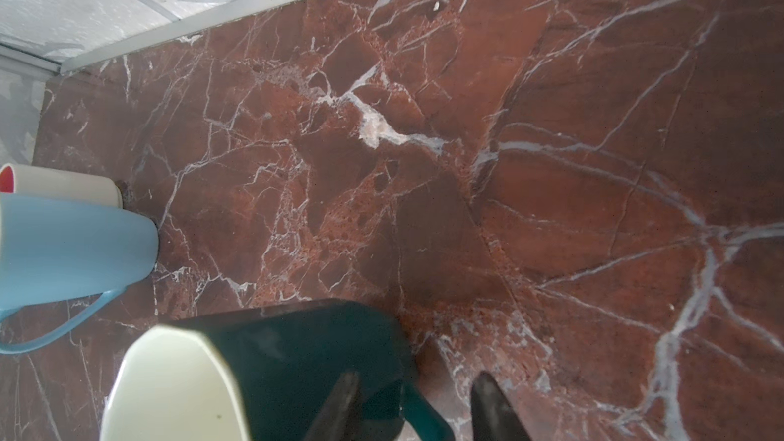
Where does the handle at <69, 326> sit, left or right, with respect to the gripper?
Left

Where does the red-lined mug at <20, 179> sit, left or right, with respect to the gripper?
Left

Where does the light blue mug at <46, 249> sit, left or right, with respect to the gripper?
Left

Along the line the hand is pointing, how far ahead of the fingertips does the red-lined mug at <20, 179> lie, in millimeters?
~223mm

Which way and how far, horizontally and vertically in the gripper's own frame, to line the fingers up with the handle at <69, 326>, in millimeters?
296mm left; 139mm down

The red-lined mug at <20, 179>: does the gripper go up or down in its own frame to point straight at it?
Down

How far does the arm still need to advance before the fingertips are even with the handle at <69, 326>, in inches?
~6.1in

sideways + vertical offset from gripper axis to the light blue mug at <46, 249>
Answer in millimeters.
271mm left; 59mm down

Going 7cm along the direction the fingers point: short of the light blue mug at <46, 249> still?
Yes

